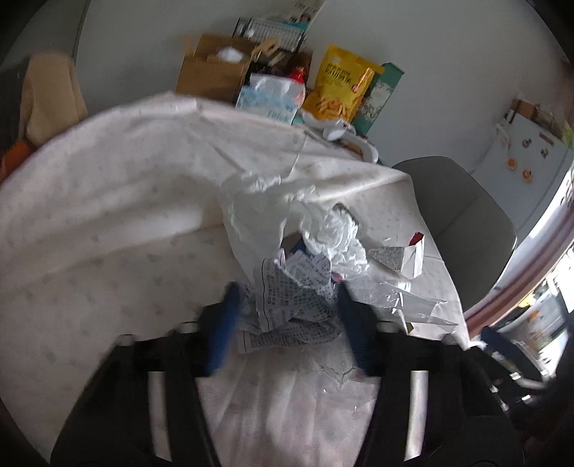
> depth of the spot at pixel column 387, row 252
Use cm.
23.9 cm.
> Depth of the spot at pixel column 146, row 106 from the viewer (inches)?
12.2 in.
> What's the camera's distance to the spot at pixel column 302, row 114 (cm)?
55.3 cm.
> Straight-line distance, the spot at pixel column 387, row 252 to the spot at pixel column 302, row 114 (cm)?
47.3 cm.
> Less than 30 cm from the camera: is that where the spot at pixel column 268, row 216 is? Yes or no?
Yes.
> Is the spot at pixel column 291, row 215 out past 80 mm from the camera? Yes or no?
Yes.
